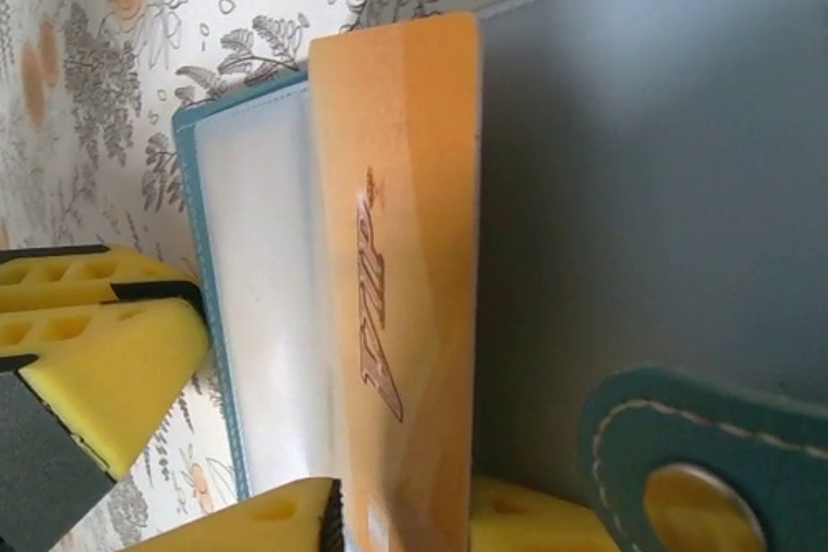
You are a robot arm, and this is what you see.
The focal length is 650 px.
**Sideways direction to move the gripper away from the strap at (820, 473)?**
left

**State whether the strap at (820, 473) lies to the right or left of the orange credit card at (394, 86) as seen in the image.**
right

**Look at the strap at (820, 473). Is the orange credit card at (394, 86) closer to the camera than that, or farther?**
farther

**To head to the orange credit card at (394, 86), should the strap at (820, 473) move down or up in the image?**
up

